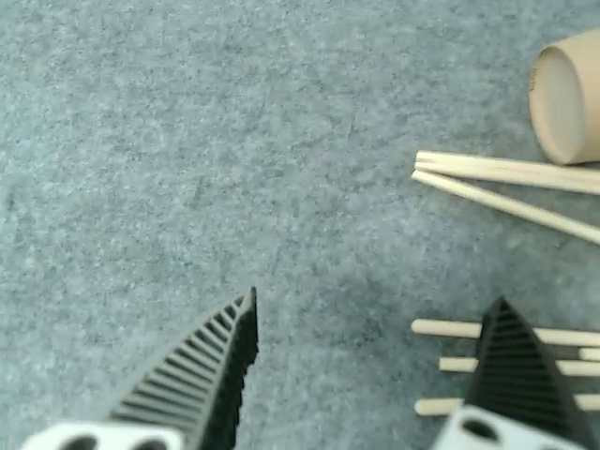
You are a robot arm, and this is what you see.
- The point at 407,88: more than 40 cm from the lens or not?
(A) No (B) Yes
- (A)
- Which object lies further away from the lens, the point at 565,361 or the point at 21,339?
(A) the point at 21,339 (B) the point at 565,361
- (A)
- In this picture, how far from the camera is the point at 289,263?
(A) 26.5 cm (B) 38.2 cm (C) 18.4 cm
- (C)
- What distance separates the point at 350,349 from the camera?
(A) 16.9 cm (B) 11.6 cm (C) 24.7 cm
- (A)
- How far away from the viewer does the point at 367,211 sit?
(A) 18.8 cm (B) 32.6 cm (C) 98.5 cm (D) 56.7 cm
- (A)
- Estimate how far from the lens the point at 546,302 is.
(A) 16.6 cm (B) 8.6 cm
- (A)
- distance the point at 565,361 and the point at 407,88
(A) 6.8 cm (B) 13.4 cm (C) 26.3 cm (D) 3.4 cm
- (B)
